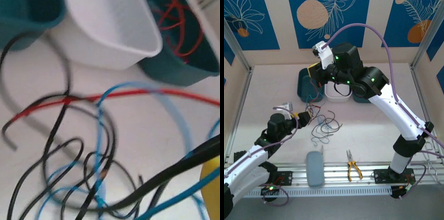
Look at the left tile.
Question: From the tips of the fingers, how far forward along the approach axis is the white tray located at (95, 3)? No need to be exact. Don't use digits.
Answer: Forty centimetres

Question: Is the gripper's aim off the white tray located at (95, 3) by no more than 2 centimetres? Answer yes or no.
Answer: No

